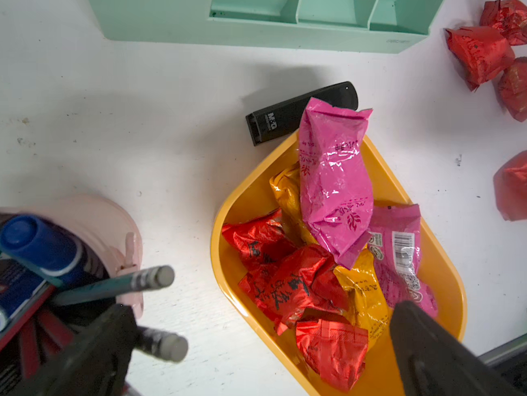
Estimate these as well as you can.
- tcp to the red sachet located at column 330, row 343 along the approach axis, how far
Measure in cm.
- Approx. 6.5 cm.
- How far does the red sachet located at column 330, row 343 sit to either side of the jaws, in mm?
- Right 50 mm.
